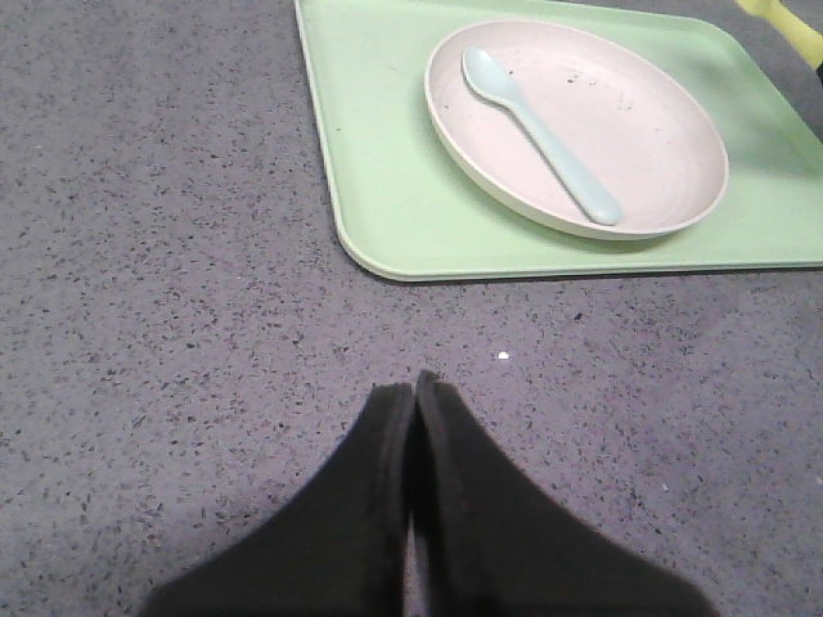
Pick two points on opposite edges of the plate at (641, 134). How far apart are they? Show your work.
Real size ≈ 19.4 cm
Edges: (428, 64), (720, 199)
Size in pixels = √((720 − 428)² + (199 − 64)²) = 322 px
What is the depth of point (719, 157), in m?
0.404
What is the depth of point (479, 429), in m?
0.097
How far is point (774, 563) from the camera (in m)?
0.275
